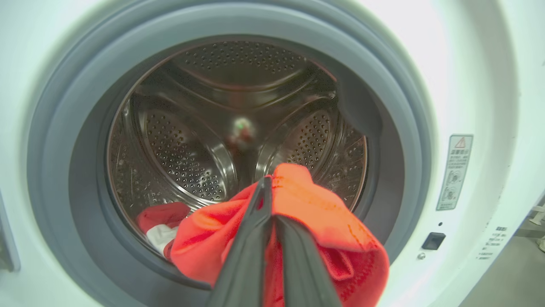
distance camera pixel 467,173
Reply in plain English.
Looks like 164 mm.
distance camera pixel 61,79
Reply in plain English.
Looks like 120 mm.
distance camera pixel 473,253
Reply in plain English.
Looks like 186 mm.
